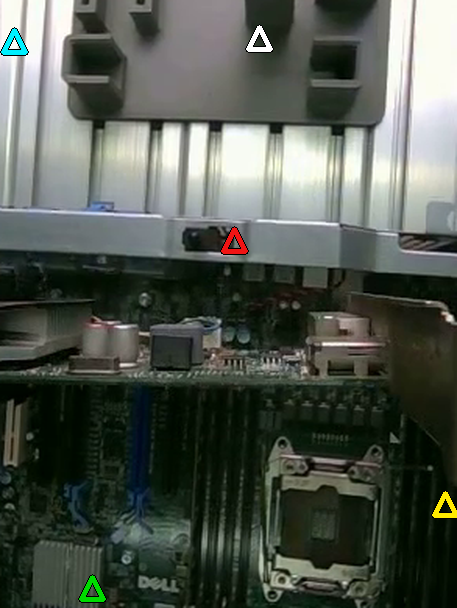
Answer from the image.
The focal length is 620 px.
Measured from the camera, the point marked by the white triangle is 398 millimetres away.
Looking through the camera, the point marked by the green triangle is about 385 millimetres away.
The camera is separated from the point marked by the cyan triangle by 414 millimetres.
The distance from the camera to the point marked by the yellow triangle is 373 millimetres.
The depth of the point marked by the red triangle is 235 millimetres.
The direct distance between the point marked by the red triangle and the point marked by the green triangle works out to 268 millimetres.
